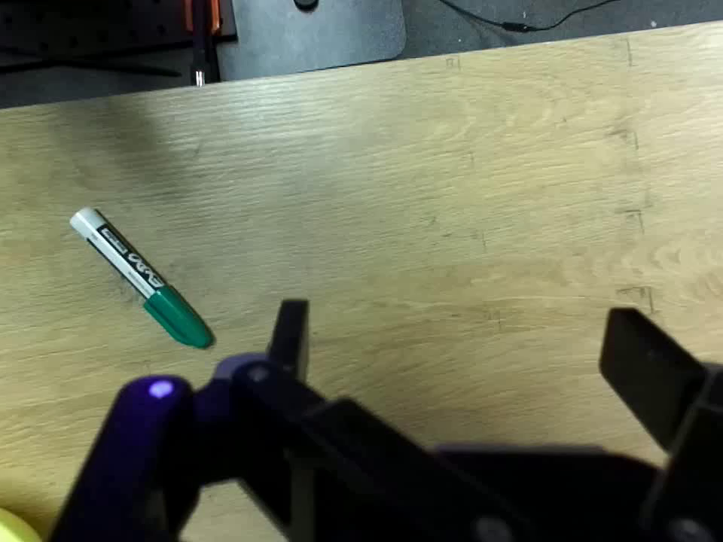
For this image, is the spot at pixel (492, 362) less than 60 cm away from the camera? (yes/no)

Yes

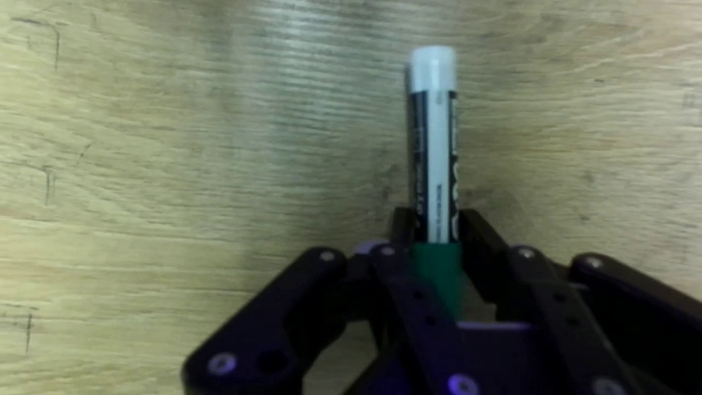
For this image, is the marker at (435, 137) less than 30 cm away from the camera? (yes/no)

Yes

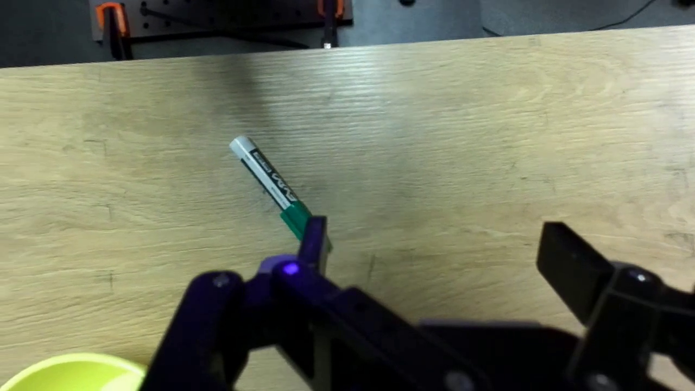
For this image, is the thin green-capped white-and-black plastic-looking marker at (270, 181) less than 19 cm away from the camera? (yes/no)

No

